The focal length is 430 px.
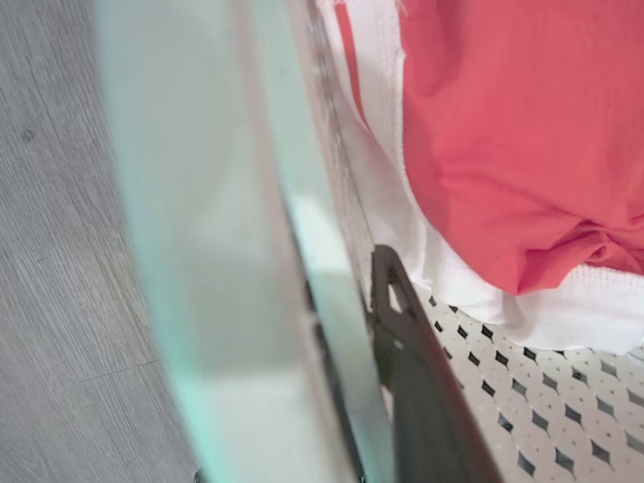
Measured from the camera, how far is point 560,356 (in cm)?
16.9

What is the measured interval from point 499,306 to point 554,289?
0.022m

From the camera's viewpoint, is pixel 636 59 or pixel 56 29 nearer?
pixel 636 59

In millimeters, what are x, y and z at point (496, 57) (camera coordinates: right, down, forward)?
(46, -49, 106)

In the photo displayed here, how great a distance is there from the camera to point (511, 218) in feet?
0.432

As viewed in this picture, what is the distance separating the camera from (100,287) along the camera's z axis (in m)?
0.423

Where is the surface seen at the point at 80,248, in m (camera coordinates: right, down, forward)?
(-0.217, 0.005, 0.410)

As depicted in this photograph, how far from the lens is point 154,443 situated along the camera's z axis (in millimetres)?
489

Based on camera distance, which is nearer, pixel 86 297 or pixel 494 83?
pixel 494 83

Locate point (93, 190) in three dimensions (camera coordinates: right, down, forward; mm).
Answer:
(-199, -46, 392)

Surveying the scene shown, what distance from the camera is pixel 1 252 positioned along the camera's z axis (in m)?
0.411

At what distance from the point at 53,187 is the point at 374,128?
0.380 metres

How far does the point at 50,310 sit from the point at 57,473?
198 millimetres

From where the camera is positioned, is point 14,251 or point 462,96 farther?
point 14,251

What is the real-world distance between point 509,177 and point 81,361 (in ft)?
1.507

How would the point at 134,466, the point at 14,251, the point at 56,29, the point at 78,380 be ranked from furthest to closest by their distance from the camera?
the point at 134,466 > the point at 78,380 > the point at 14,251 > the point at 56,29

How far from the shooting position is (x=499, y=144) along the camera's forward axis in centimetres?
11.6

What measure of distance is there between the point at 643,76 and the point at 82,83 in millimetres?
397

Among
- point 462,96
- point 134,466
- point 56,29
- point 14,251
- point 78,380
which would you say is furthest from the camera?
point 134,466

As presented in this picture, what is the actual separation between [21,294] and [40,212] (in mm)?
84

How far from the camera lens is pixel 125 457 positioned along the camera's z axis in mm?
494

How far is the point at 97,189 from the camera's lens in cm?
39.2

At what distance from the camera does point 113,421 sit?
0.477m
